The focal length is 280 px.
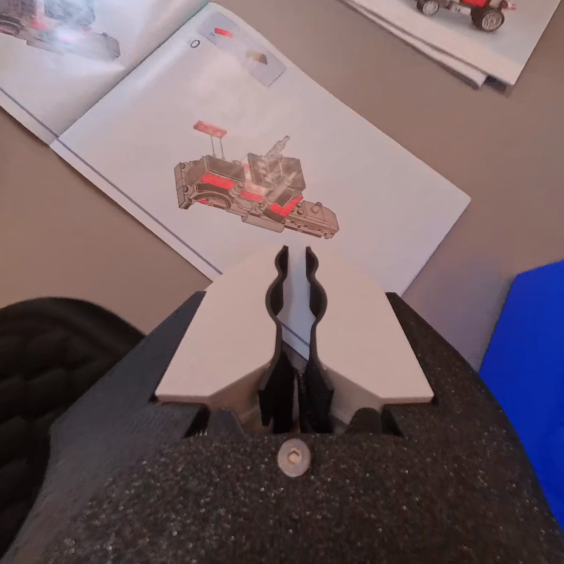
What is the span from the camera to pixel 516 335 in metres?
0.12

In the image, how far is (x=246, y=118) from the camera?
154 millimetres

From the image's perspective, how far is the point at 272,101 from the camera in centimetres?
15.5

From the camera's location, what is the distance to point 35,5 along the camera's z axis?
163 mm

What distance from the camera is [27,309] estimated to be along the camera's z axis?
0.13 metres

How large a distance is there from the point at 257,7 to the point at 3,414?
244 mm

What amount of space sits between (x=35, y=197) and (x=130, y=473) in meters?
0.16

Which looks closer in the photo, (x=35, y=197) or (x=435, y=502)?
(x=435, y=502)

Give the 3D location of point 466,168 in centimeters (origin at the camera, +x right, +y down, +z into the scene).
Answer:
(10.6, -6.6, 14.9)

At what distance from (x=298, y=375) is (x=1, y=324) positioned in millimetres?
130

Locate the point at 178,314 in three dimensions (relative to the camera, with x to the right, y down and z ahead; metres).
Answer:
(-0.031, 0.009, 0.089)

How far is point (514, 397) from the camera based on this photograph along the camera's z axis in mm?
105

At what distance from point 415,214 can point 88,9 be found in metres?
0.23

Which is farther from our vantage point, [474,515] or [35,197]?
[35,197]

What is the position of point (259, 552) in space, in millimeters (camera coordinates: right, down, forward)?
(-3, 38, 43)

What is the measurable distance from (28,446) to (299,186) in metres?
0.16

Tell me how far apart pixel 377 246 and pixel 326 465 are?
117 millimetres

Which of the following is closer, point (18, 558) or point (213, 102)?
point (18, 558)

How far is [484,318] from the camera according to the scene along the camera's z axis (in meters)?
0.14

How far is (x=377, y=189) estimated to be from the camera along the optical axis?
0.15 meters

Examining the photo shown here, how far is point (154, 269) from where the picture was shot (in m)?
0.15
